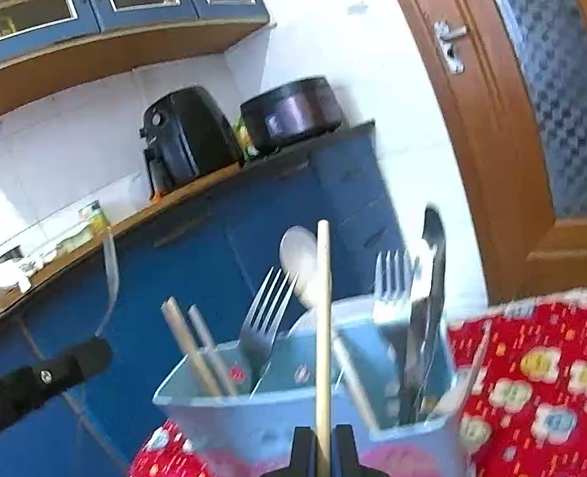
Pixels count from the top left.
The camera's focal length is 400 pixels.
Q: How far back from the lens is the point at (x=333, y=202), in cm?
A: 120.4 centimeters
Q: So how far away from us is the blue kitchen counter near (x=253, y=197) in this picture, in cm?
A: 96.0 centimeters
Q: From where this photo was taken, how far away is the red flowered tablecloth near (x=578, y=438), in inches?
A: 8.4 inches
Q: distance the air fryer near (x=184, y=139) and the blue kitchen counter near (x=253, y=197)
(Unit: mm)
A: 274 millimeters
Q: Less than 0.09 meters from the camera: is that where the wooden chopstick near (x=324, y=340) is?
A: No
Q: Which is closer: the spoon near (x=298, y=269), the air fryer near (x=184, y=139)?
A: The spoon
